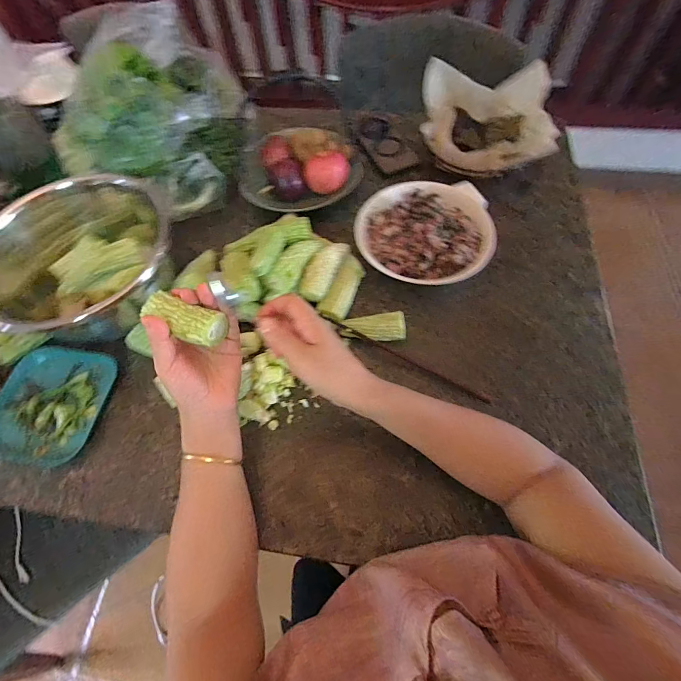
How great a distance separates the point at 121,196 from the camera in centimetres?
49.5

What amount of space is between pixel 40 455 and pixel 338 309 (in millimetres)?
414

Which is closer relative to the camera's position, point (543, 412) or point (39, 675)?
point (543, 412)

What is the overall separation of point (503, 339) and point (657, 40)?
59.03 inches

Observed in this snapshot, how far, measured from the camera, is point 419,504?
402 mm

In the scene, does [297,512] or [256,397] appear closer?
[297,512]

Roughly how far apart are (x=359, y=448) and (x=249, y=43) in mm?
1557

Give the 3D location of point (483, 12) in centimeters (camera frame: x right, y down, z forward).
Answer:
(44.6, -102.1, 112.2)

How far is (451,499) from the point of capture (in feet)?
1.315

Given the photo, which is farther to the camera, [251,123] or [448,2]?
[448,2]

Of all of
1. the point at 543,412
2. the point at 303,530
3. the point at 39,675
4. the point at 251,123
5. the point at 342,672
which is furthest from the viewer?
the point at 39,675

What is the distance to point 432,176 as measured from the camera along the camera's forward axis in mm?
688

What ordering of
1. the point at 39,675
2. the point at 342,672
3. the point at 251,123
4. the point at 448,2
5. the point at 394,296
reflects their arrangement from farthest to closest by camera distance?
the point at 448,2, the point at 39,675, the point at 251,123, the point at 394,296, the point at 342,672

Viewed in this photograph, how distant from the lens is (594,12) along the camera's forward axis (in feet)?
3.700

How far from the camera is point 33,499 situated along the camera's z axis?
0.424 m

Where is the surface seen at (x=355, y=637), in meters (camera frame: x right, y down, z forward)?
(0.012, 0.243, 0.295)

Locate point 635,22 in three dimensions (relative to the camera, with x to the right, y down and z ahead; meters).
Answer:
(1.025, -1.103, 1.251)

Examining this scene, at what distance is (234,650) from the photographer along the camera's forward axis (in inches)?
12.38

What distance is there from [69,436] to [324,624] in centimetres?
37.4

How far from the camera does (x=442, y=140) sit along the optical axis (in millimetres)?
578

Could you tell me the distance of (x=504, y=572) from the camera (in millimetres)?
268

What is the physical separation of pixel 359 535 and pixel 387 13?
1.537 metres

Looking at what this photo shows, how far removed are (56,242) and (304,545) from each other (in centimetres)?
56.4
